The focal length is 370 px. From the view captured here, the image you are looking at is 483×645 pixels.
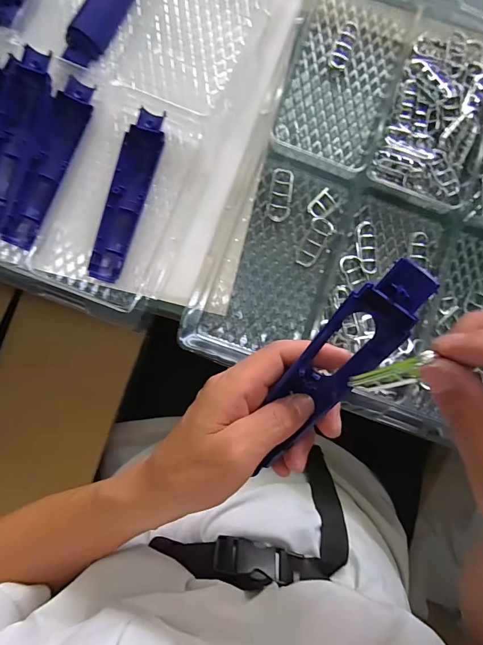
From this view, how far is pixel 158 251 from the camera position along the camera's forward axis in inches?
14.33

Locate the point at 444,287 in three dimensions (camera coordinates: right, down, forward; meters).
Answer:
(0.210, -0.036, 0.386)

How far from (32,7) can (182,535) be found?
0.52 m

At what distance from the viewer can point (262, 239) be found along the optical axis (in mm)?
372

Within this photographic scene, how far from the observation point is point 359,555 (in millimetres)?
331

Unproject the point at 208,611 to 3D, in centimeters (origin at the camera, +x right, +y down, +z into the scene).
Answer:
(-2.3, 20.1, 25.9)

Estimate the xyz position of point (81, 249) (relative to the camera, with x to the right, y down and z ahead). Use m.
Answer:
(-0.157, -0.072, 0.366)

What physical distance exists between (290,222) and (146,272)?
15.1 centimetres

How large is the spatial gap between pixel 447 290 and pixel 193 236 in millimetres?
267

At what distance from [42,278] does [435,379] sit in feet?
1.08

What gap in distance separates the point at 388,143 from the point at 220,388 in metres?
0.31

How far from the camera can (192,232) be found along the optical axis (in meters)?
0.38

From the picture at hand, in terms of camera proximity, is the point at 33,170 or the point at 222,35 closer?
the point at 33,170

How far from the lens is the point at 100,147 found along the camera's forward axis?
366 millimetres

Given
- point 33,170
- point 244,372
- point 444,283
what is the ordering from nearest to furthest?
point 244,372
point 33,170
point 444,283

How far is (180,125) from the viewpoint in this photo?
37.6 centimetres

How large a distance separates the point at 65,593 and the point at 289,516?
185 millimetres

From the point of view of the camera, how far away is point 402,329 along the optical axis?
0.682 ft

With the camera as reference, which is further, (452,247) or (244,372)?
(452,247)

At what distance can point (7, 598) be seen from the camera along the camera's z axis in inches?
10.87

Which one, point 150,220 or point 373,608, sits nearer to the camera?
point 373,608

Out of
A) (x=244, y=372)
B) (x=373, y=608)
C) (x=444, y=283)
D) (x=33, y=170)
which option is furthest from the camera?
(x=444, y=283)

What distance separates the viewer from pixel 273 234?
37.4 cm
